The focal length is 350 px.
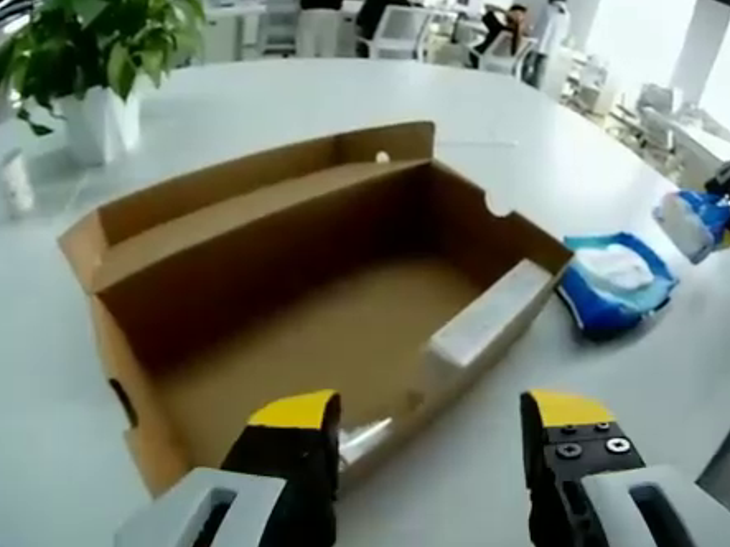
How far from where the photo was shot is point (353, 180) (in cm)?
27.2

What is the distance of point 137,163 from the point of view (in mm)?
427

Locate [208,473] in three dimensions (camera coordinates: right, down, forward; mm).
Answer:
(-40, 48, 68)

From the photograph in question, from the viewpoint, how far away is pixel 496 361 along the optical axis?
259 millimetres

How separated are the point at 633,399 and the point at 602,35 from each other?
591.0 cm

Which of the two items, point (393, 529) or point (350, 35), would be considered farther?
point (350, 35)

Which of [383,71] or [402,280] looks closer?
[402,280]

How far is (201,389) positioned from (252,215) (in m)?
0.130

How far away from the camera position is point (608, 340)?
272 millimetres

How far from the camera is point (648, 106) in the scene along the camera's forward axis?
276.5cm

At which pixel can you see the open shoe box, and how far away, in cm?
(307, 277), 28.7 cm

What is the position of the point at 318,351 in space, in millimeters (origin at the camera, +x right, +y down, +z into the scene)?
(-36, 58, 256)

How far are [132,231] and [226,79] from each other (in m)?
0.606

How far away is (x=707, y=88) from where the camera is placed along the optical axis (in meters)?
2.314

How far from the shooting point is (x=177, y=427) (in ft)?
0.656

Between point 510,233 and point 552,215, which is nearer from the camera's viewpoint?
point 510,233

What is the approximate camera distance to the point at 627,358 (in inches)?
10.09

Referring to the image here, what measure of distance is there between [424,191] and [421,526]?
26.8 centimetres
